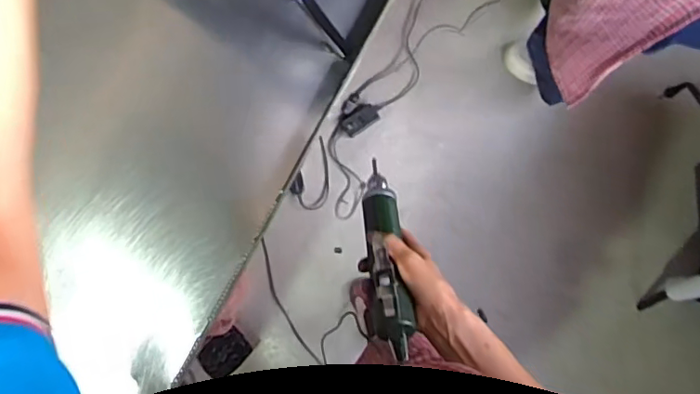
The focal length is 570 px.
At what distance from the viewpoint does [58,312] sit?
3.507 ft

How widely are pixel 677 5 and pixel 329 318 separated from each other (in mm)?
1095

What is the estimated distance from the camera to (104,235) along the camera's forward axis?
1112 millimetres

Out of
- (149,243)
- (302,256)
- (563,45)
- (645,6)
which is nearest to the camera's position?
(645,6)

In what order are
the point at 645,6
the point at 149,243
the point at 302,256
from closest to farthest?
the point at 645,6 < the point at 149,243 < the point at 302,256

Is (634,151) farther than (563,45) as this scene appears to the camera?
Yes

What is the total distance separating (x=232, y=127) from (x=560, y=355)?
1.174 m

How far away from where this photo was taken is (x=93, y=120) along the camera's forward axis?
1061 mm

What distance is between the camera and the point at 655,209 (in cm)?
165.5

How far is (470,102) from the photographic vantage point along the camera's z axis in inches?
61.48

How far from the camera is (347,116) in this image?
1.532 metres

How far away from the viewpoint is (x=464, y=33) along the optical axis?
1.521m

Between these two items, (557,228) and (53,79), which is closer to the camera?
(53,79)

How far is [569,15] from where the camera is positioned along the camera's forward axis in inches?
36.53

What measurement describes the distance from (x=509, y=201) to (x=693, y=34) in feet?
2.892

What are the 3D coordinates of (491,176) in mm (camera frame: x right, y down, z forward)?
(396, -58, 1580)

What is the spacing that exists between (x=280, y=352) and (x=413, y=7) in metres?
0.993

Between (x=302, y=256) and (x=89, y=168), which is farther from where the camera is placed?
(x=302, y=256)

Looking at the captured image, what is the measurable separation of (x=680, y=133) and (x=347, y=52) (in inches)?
47.72

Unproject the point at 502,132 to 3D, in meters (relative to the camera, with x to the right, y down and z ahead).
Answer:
(0.422, -0.178, 1.561)

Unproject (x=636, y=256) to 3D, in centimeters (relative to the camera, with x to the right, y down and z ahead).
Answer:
(85.0, 17.8, 167.9)

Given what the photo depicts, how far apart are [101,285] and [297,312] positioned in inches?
21.41

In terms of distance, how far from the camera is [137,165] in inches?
43.74
